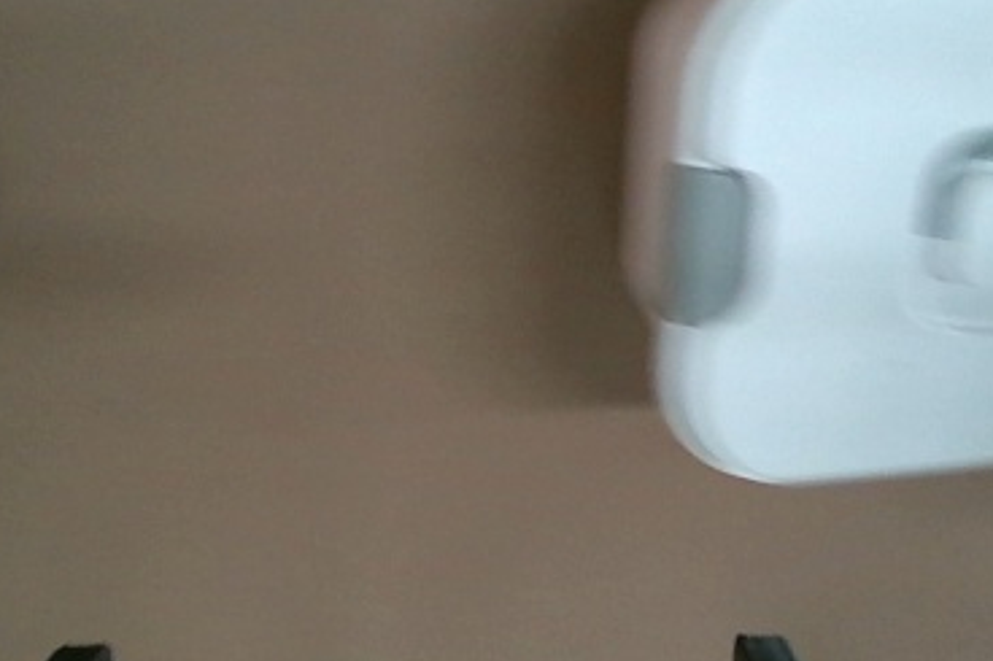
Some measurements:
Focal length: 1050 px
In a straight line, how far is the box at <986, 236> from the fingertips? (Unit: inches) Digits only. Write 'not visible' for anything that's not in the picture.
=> 14.1
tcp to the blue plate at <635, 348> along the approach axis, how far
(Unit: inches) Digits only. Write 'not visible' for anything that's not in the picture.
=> not visible
